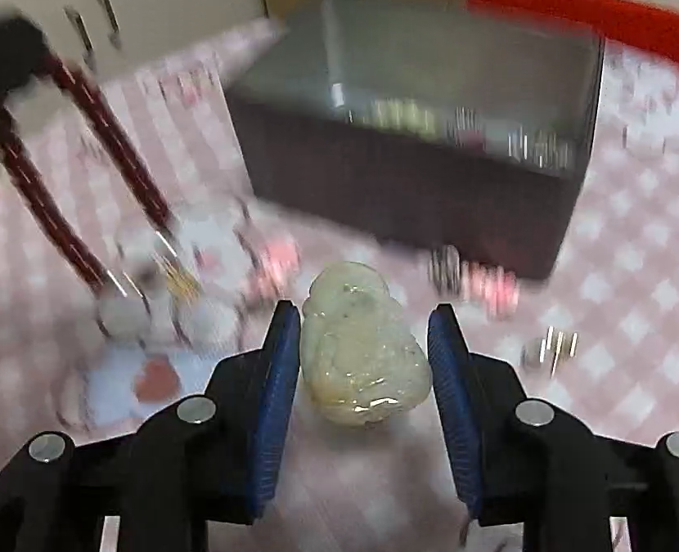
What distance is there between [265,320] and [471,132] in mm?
146

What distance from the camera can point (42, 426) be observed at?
17.9cm

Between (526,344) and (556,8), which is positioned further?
(556,8)

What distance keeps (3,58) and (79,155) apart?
0.705 feet

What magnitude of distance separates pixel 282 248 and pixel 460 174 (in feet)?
0.295

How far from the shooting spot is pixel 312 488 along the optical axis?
0.162 meters

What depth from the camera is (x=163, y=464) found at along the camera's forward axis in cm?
7.1

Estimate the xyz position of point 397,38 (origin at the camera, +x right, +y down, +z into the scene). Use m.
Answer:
(0.029, -0.119, 0.233)

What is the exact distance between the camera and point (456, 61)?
230mm

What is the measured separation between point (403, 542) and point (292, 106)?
15.7 centimetres

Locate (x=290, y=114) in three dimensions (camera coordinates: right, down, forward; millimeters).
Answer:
(-18, -60, 180)

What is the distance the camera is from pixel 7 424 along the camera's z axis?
180mm

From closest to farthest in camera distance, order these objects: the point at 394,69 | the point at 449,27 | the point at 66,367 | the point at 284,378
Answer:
the point at 284,378 < the point at 66,367 < the point at 449,27 < the point at 394,69

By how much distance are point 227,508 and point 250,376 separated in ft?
0.096

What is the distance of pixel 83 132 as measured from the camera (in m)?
0.293

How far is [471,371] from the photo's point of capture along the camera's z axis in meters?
0.094

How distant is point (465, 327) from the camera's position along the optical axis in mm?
191

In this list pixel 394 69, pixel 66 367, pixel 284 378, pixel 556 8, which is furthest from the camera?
pixel 556 8

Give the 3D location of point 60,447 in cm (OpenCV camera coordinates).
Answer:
(-4.6, 3.1, 7.2)

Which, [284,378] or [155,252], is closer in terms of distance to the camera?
[284,378]

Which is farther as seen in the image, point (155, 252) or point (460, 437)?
point (155, 252)

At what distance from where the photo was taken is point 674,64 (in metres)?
1.095

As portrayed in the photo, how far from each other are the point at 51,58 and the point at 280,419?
0.305 ft
